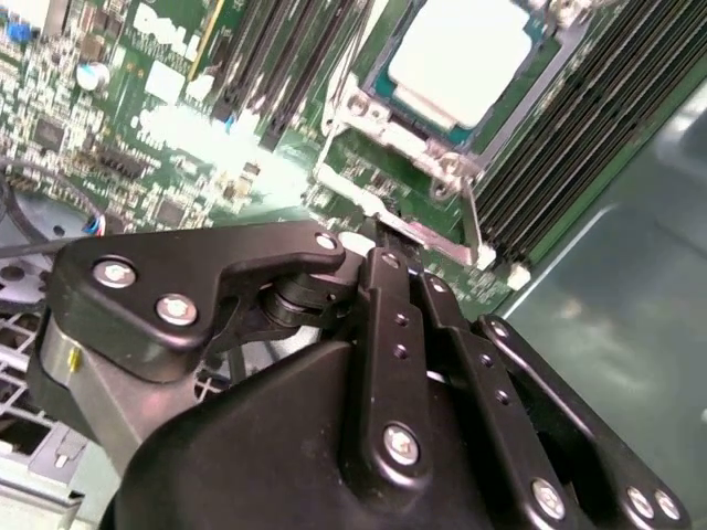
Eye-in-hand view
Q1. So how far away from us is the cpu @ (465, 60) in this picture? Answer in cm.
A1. 16.4 centimeters

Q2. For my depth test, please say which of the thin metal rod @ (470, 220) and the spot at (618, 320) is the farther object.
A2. The thin metal rod @ (470, 220)

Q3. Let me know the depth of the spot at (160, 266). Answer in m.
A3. 0.077 meters

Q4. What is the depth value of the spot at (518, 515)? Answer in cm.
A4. 6.2 centimeters

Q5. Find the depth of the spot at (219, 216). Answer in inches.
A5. 8.0 inches

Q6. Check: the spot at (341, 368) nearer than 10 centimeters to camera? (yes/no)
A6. Yes

